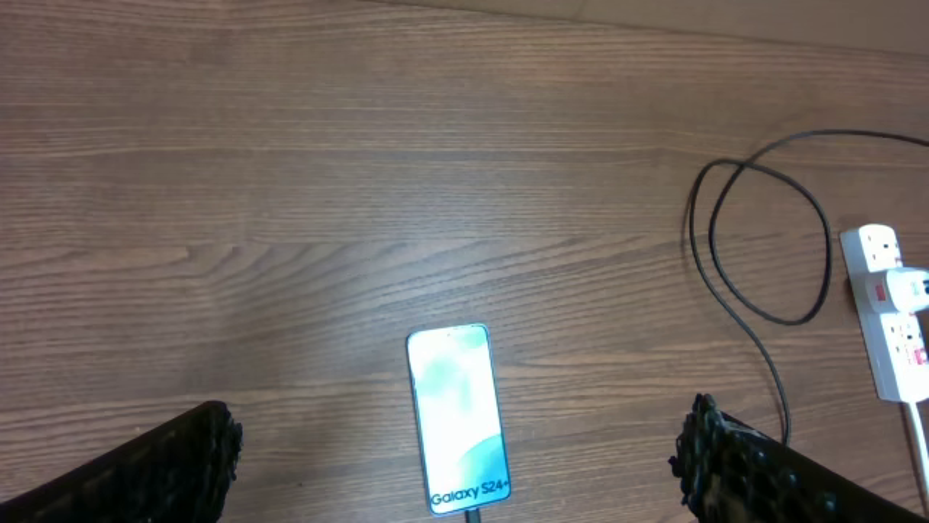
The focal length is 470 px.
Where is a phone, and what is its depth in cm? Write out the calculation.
Pixel: (462, 448)
Edges: (419, 424), (498, 414)
Size in the image = √((498 − 419)² + (424 − 414)²) = 80 px
Real size ≈ 7.1 cm
Distance = focal length × real size ÷ size in the image = 470 × 7.1 ÷ 80 = 41.7 cm
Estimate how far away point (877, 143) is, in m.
0.628
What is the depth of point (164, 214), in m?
0.399
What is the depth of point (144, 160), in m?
0.403
